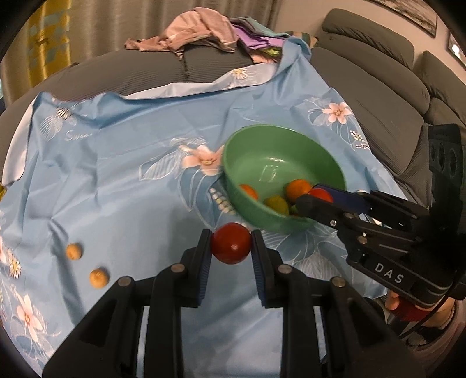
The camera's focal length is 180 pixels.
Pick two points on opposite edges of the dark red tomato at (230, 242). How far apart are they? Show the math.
True size ≈ 2.7 cm
Opposite edges: (230, 222), (230, 264)
Apparent size = 264 - 222 = 42 px
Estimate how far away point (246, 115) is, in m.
0.479
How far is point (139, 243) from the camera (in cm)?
22.2
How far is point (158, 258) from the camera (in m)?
0.216
